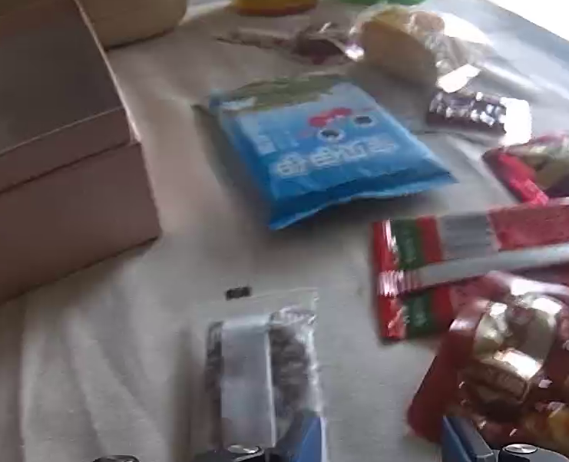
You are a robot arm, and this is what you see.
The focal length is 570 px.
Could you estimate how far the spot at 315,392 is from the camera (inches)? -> 6.9 inches
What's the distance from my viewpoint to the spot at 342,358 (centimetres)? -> 19.5 centimetres
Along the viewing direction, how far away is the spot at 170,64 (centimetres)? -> 39.8 centimetres
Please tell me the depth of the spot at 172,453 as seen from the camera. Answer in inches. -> 6.7 inches
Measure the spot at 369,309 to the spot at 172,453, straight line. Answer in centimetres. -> 9.0 centimetres
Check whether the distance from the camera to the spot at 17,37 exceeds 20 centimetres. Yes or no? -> Yes
